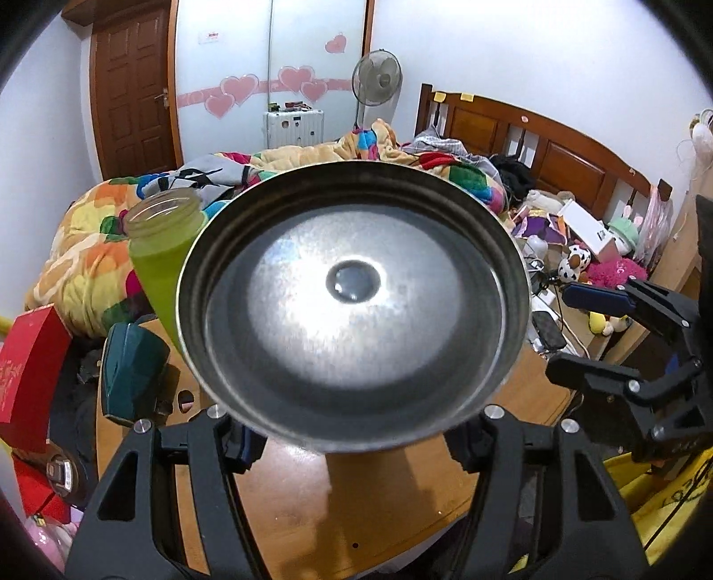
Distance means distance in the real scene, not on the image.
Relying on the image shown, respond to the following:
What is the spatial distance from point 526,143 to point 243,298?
1437 mm

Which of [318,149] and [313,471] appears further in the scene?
[318,149]

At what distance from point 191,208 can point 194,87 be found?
2.119 meters

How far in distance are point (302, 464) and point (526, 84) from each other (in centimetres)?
154.8

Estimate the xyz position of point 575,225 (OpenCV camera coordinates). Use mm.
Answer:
(813, -236, 764)

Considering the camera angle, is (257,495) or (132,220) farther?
(257,495)

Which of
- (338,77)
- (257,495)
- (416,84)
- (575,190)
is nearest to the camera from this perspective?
(257,495)

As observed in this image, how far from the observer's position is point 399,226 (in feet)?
0.420

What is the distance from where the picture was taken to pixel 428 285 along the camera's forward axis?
0.376ft

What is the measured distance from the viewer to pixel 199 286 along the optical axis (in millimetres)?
101

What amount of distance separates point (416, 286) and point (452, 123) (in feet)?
5.326

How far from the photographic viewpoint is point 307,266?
4.78 inches

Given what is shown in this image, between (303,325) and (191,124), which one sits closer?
(303,325)

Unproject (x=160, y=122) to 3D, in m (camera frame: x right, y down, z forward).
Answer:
(-1.815, -1.528, 1.673)

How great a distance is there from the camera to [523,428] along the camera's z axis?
0.064 metres

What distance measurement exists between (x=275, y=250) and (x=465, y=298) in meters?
0.088

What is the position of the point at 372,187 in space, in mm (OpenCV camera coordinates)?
(8, -51, 132)

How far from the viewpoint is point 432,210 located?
127 mm

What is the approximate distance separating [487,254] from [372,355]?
2.60 inches

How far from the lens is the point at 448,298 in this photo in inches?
4.35

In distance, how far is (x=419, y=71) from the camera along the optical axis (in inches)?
54.33

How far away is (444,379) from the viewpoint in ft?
0.306

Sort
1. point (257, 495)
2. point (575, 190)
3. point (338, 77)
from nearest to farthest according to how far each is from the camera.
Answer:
point (257, 495) → point (575, 190) → point (338, 77)
